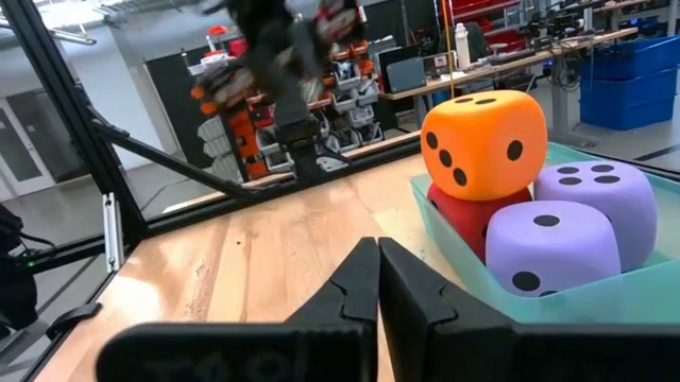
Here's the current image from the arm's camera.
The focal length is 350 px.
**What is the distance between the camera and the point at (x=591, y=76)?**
2.59 m

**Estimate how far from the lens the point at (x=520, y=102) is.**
0.27 m

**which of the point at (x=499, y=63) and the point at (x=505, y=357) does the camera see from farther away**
The point at (x=499, y=63)

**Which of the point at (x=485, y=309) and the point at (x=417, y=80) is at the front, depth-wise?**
The point at (x=485, y=309)

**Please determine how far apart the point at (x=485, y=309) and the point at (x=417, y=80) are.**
2.28 m

